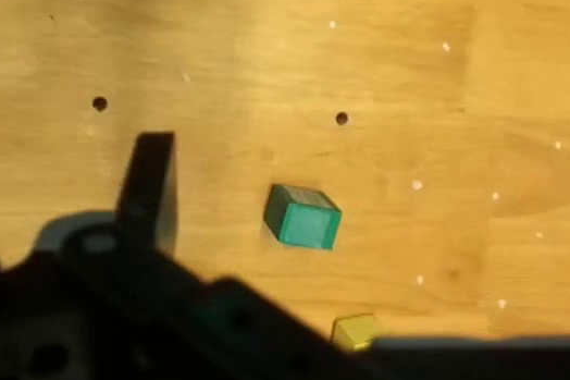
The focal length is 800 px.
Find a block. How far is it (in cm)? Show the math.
Position in the image: (301, 211)
Opposite edges: (264, 211), (338, 223)
Apparent size = √((338 - 264)² + (223 - 211)²) = 75 px
True size ≈ 5.0 cm
Distance = focal length × true size / apparent size = 800 × 5.0 / 75 = 53.3 cm
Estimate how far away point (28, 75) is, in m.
0.491
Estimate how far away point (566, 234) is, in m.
0.592
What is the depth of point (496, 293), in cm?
58.7
